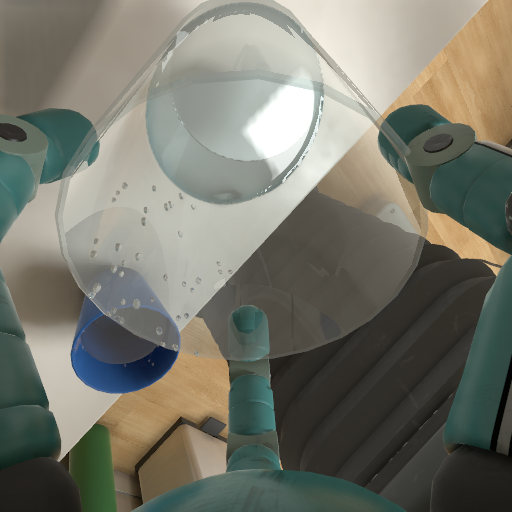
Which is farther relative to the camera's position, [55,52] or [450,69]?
[450,69]

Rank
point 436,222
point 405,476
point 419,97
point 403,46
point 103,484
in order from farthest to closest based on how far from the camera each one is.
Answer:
point 436,222 → point 419,97 → point 103,484 → point 403,46 → point 405,476

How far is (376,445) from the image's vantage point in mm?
312

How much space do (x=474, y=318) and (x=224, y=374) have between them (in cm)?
136.1

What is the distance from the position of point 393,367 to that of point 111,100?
12.10 inches

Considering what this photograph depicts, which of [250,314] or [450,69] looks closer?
[250,314]

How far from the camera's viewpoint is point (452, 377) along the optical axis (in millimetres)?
302

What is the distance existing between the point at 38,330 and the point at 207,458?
136.6cm

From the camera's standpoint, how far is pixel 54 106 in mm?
247

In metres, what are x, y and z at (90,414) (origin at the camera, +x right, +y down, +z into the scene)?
(-0.147, 0.140, 0.341)

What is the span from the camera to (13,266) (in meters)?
0.272

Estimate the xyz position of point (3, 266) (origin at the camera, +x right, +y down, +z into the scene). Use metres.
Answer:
(-0.177, 0.007, 0.270)

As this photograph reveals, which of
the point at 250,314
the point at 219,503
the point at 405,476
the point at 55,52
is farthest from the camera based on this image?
the point at 405,476

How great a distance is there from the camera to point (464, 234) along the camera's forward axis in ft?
6.029

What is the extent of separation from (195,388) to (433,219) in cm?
125.8

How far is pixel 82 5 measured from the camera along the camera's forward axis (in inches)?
9.18

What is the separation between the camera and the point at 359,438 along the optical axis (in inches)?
12.99

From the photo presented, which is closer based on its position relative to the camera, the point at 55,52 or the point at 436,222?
the point at 55,52

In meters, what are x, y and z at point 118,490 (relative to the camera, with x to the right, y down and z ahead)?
(-0.523, 0.892, 1.466)

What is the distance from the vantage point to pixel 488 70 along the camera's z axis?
152.9cm

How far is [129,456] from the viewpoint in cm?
154.6

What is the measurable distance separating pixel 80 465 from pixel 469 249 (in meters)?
1.884

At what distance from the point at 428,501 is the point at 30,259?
367 millimetres
